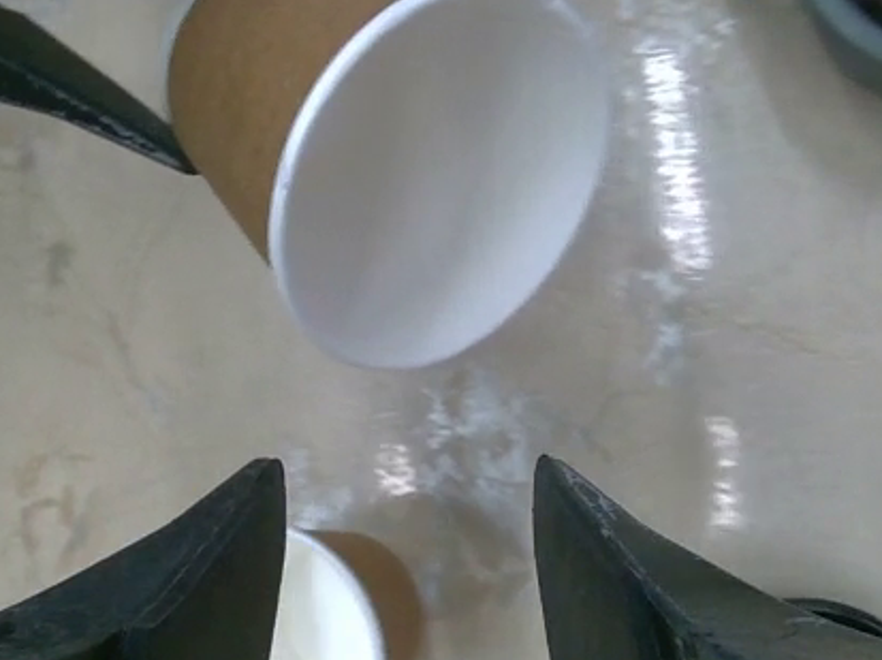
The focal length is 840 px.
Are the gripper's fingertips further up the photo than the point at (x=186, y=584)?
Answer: yes
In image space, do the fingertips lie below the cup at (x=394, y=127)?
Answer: yes
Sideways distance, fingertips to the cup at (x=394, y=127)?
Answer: 0.1 in left
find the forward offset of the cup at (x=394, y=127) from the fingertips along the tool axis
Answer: 2.4 in
